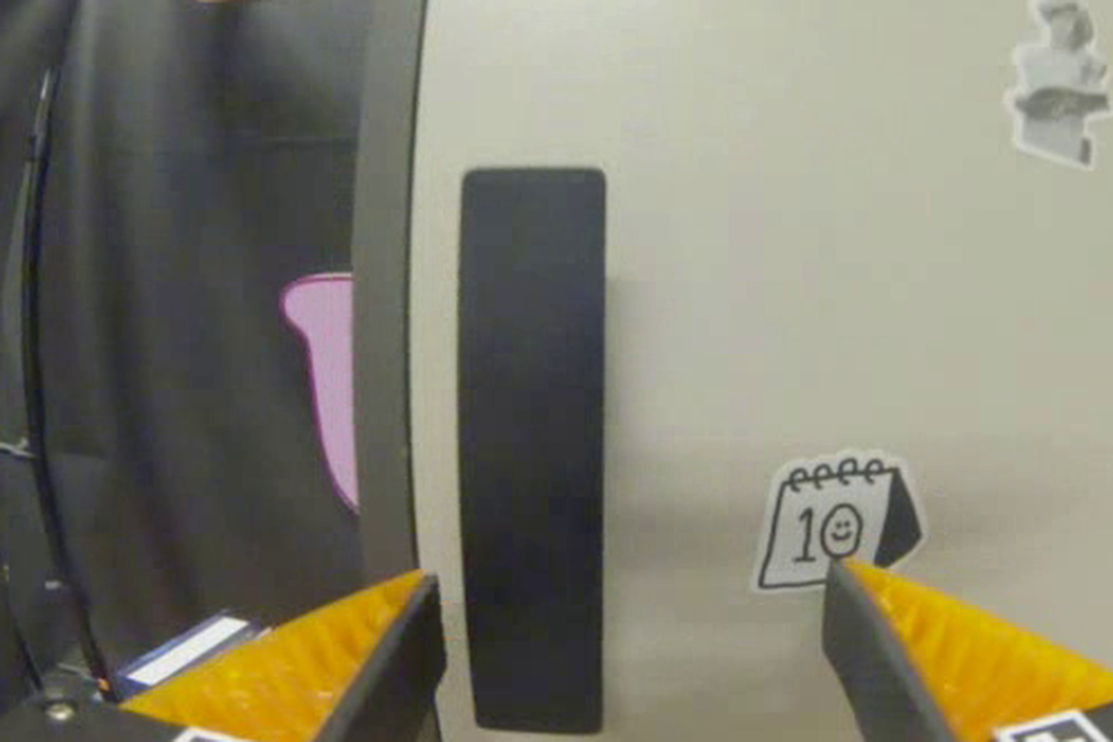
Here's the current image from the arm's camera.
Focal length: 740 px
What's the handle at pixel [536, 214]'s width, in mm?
30mm
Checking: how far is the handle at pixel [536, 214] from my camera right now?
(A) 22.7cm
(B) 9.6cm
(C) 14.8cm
C
